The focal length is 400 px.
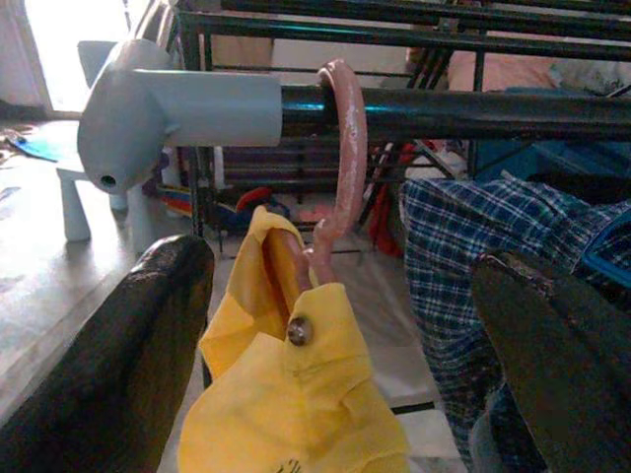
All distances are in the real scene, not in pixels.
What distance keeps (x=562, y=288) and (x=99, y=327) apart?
81 mm

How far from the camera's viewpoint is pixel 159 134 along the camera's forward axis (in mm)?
109

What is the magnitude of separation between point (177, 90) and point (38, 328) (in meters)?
1.148

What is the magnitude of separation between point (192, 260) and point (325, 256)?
91mm

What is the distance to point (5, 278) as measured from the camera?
113.1 cm

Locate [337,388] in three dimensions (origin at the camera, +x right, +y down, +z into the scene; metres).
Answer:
(0.007, 0.059, 0.153)

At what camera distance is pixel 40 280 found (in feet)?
3.737

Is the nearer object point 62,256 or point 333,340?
point 333,340

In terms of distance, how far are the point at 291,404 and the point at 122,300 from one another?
0.365 ft

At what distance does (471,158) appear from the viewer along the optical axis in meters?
0.854

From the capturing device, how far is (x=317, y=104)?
135 millimetres

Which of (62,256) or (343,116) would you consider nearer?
(343,116)

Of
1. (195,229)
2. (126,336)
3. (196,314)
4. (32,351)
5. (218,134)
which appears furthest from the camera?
(32,351)

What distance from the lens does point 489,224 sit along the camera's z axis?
0.815 feet

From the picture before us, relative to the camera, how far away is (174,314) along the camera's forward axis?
72mm

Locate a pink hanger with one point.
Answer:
(346, 149)

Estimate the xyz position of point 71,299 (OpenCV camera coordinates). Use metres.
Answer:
(-0.684, 0.175, 1.094)

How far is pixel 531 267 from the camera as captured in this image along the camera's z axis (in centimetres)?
8.0
